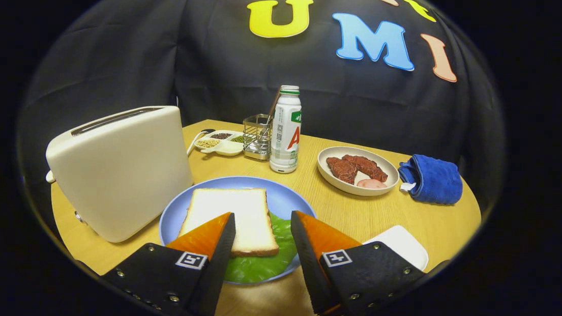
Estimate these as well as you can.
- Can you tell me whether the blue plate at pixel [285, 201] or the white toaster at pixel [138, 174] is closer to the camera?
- the white toaster
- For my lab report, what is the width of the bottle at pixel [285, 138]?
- about 2.1 inches
